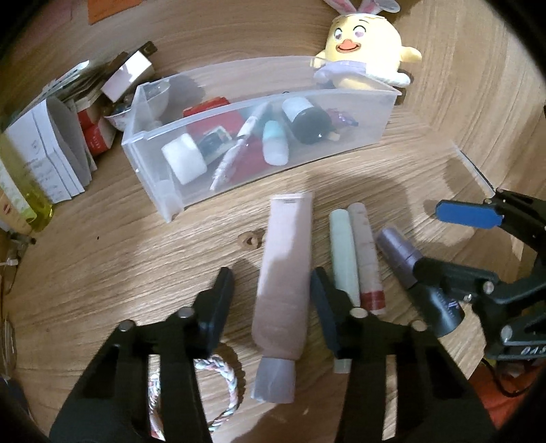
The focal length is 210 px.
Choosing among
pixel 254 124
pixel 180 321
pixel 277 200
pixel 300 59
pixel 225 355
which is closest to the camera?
pixel 180 321

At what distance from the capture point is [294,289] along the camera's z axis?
0.109 m

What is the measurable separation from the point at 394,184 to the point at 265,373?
19.3 cm

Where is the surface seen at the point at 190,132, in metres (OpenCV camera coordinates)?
(-0.049, -0.052, 0.110)

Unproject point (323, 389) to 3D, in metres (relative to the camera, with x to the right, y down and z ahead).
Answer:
(0.028, 0.094, 0.086)

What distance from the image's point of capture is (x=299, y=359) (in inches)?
3.85

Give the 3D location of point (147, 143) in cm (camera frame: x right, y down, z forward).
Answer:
(-7.1, -4.4, 9.9)

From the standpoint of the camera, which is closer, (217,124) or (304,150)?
(217,124)

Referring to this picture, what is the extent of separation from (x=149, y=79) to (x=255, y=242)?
1.004 feet

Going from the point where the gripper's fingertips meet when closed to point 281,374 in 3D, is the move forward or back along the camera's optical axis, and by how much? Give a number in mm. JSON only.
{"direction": "back", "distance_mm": 52}

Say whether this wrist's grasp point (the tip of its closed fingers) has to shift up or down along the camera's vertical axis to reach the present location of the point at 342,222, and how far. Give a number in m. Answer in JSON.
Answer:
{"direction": "up", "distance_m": 0.033}

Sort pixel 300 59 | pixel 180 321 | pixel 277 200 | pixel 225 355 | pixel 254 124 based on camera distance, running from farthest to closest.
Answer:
pixel 300 59 → pixel 277 200 → pixel 254 124 → pixel 225 355 → pixel 180 321

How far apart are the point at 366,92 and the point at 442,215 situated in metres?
0.123

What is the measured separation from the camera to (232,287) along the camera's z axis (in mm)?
113

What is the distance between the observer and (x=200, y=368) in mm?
87

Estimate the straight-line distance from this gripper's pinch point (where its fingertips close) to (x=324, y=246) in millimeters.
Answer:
41

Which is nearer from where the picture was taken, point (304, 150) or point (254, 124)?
point (254, 124)

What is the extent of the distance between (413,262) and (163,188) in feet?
0.564

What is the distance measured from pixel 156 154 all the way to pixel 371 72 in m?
0.303

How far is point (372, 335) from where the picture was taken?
0.197 feet

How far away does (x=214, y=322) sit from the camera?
0.242ft

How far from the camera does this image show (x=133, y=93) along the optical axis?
193mm

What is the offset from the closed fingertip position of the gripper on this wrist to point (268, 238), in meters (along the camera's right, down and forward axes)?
(-0.002, -0.023, 0.005)

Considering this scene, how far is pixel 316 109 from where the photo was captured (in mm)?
143

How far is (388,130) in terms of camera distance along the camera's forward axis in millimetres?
249

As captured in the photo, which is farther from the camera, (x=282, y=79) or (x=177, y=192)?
(x=282, y=79)

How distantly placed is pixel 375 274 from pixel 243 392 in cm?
10.3
